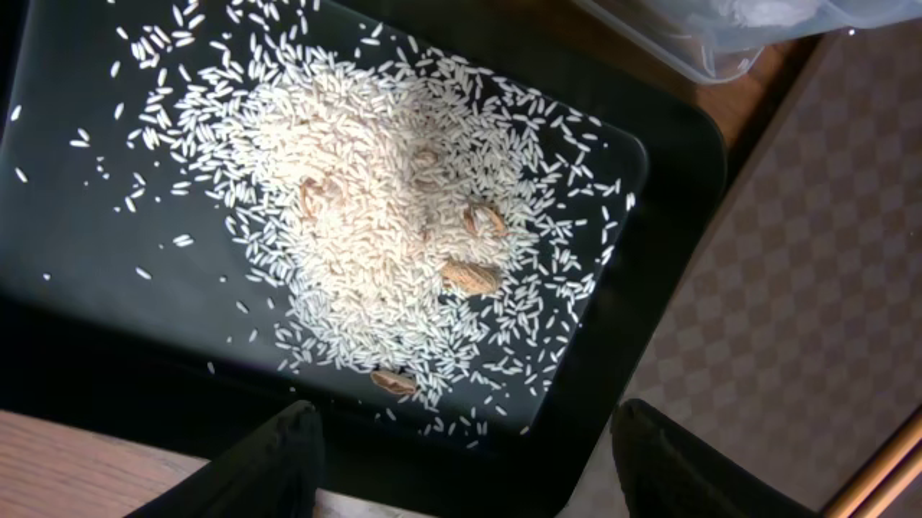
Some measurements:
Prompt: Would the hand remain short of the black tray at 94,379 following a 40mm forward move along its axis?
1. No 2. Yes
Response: 2. Yes

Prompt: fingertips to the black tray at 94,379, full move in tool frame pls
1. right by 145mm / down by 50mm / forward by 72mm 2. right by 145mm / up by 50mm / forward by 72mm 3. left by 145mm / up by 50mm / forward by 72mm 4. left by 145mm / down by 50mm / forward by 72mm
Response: 4. left by 145mm / down by 50mm / forward by 72mm

